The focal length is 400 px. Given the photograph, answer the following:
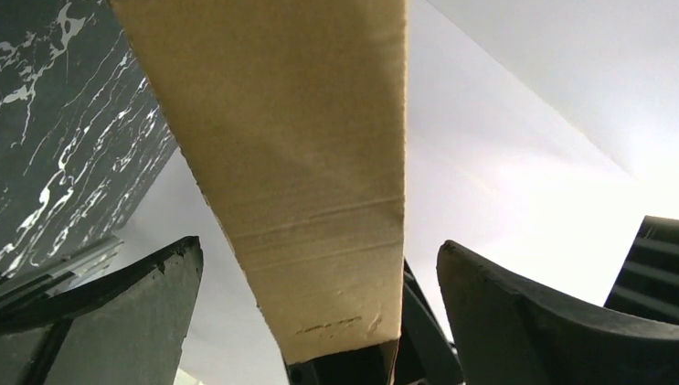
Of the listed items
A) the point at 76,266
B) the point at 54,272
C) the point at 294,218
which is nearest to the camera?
the point at 294,218

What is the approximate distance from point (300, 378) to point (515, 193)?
777 millimetres

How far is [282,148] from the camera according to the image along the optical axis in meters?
0.108

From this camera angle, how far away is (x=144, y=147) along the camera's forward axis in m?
0.531

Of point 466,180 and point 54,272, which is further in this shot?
point 466,180

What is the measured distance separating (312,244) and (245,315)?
729 mm

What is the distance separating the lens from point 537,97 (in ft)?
2.870

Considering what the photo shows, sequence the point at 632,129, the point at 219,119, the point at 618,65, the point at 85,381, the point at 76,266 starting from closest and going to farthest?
the point at 85,381
the point at 219,119
the point at 76,266
the point at 618,65
the point at 632,129

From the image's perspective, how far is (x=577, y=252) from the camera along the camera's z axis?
916 mm

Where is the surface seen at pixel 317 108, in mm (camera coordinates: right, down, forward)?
(-6, -21, 100)

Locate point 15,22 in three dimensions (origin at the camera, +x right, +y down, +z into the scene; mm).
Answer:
(-164, -86, 192)

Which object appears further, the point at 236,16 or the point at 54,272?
the point at 54,272

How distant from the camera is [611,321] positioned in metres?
0.074

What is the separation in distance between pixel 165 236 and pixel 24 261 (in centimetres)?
38.1

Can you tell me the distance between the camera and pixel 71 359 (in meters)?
0.070

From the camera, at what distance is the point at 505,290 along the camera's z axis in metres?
0.095

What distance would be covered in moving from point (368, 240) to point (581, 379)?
86 mm

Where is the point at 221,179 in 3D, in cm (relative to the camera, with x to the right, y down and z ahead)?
(-3.3, -0.4, 11.0)

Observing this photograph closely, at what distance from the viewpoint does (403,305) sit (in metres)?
0.249

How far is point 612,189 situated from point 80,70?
1022mm

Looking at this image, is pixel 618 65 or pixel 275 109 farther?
pixel 618 65

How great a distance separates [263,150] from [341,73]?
0.029 m

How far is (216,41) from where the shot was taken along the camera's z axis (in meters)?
0.082
